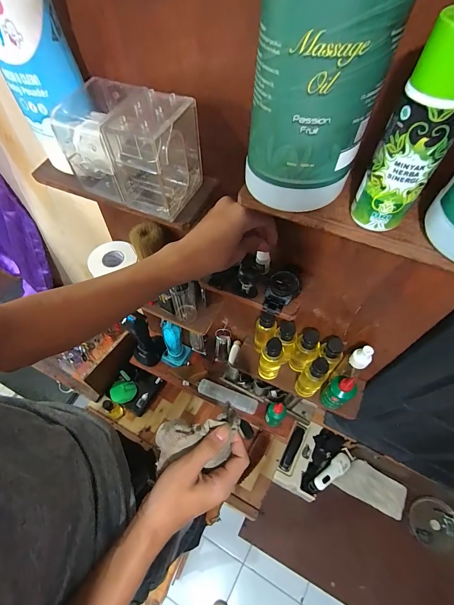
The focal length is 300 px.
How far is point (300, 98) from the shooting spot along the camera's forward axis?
210 mm

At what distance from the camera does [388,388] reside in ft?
1.750

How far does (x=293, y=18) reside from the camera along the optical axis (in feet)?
0.613

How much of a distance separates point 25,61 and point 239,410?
70.9cm

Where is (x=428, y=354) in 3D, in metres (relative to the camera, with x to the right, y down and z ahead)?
(0.277, 0.081, 0.441)

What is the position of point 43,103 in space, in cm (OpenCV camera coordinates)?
(-19.9, -20.6, 33.4)

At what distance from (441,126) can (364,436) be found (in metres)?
0.698

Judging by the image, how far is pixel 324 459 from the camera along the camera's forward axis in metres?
0.894

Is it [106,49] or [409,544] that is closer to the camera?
[106,49]

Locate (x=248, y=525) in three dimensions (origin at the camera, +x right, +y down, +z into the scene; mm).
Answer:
(60, 682, 832)

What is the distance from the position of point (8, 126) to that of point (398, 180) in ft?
2.018

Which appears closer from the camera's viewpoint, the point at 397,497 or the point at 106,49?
the point at 106,49

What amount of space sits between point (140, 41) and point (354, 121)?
22.9 cm

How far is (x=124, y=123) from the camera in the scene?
292 millimetres

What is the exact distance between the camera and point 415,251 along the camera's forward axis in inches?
10.20

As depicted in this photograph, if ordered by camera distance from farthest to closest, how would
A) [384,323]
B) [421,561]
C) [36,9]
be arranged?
[421,561] → [384,323] → [36,9]

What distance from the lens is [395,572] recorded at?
0.748m

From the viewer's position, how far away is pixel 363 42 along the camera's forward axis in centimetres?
19.0

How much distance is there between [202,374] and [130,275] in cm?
53.0

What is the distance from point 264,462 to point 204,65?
0.810 metres

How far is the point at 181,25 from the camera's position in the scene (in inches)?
11.15

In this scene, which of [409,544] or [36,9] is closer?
[36,9]

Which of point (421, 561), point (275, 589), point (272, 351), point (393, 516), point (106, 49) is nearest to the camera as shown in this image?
point (106, 49)
